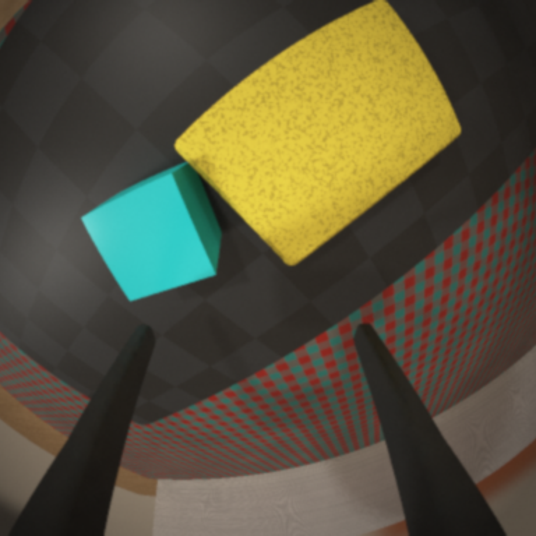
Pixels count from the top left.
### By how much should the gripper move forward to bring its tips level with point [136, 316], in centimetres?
5cm

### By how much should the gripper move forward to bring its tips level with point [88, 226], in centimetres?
1cm

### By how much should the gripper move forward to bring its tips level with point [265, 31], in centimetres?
5cm

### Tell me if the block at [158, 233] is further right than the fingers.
no

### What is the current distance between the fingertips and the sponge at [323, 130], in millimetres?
77mm

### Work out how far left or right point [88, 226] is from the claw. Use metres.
0.06m left

